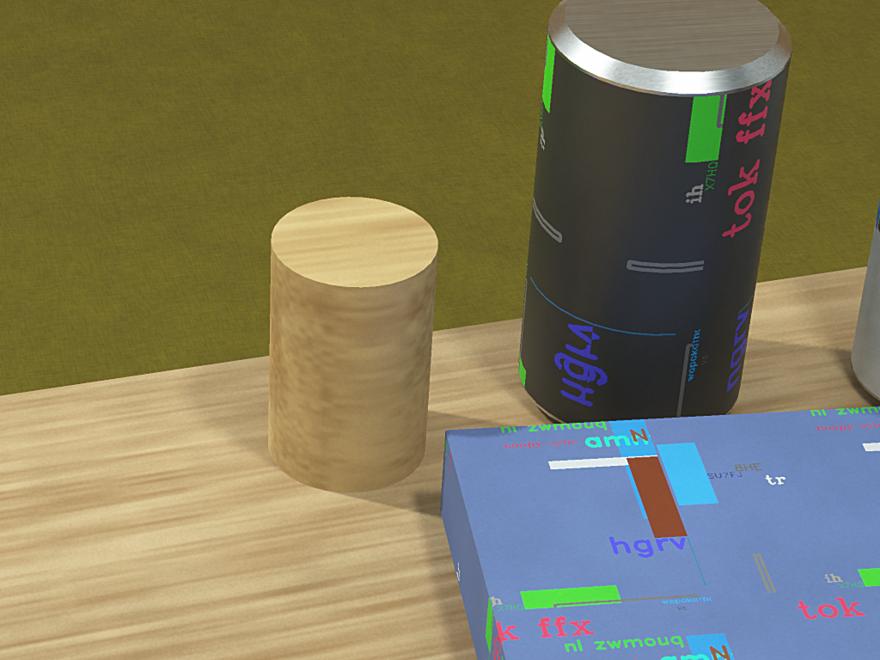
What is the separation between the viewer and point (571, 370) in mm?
677

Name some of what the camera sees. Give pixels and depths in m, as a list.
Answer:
- cylinder [351, 343]: 0.635 m

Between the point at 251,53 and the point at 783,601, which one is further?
the point at 251,53

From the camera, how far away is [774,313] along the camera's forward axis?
749mm

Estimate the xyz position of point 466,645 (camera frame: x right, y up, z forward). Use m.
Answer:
(0.007, -0.081, 0.615)

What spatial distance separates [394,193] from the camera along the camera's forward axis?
226.9cm

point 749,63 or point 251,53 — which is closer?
point 749,63

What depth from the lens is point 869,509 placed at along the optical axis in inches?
24.54

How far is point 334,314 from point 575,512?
8.2 centimetres

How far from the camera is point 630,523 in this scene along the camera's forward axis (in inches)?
24.14

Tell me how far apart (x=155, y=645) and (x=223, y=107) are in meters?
1.809

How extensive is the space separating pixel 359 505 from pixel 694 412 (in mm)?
101

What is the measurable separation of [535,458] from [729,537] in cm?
5.7

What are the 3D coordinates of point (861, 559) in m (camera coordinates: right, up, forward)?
(0.107, -0.058, 0.606)

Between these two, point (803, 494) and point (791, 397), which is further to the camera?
point (791, 397)

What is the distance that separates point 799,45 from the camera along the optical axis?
256.3 cm

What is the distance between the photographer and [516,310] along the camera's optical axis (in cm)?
211.7

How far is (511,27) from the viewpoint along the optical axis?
8.401ft
